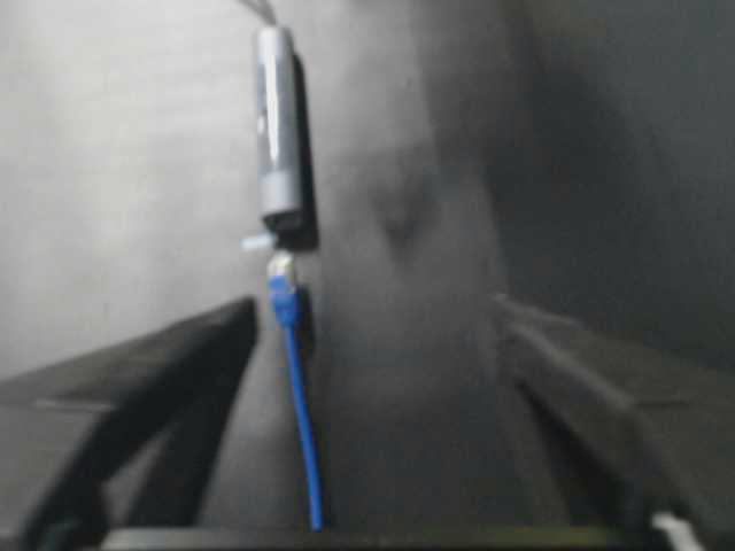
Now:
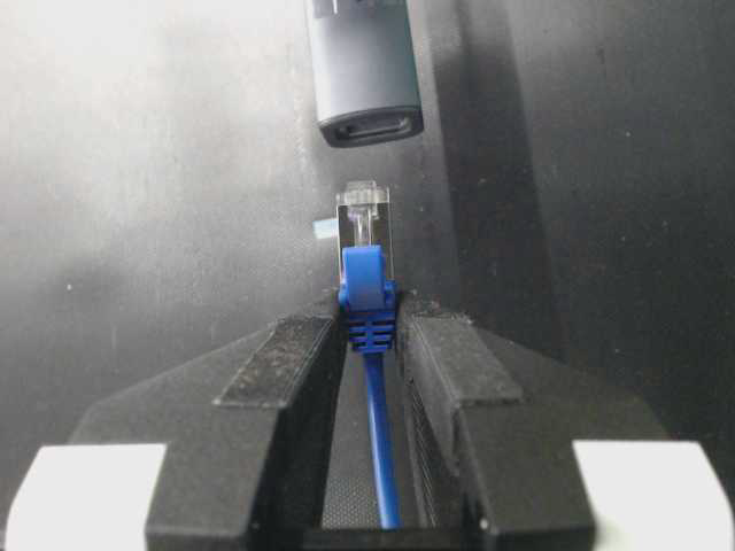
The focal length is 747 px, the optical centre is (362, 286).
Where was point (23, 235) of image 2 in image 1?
[63, 235]
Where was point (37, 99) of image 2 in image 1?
[80, 160]
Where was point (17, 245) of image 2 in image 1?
[59, 240]
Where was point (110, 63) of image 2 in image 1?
[129, 141]
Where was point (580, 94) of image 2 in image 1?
[409, 158]
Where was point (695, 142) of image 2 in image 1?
[473, 183]
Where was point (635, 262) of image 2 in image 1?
[438, 244]
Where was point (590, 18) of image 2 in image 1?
[416, 120]
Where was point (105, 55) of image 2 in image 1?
[126, 137]
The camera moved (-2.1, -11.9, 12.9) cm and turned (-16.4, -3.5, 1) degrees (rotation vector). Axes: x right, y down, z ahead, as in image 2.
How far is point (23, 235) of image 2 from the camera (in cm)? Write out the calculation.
Same point in image 1: (63, 235)
Lens distortion: small
Corrected for the turn = (63, 235) rotated by (16.4, 3.5, -1) degrees = (96, 19)
Parallax in y = 19 - 235 = -216 px
Pixels from centre = 19 - 286 = -267 px
Depth = (focal length * move down - pixels from centre * move ahead) / parallax = (747 * (-11.9) - (-267) * 12.9) / (-216) = (-8889.3 - (-3444.3)) / (-216) = -5445 / (-216) = 25.2 cm
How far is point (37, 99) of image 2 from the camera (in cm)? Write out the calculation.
Same point in image 1: (80, 160)
Lens distortion: small
Corrected for the turn = (80, 160) rotated by (16.4, 3.5, -1) degrees = (103, -67)
Parallax in y = -67 - 99 = -166 px
Pixels from centre = -67 - 286 = -353 px
Depth = (focal length * move down - pixels from centre * move ahead) / parallax = (747 * (-11.9) - (-353) * 12.9) / (-166) = (-8889.3 - (-4553.7)) / (-166) = -4335.6 / (-166) = 26.1 cm
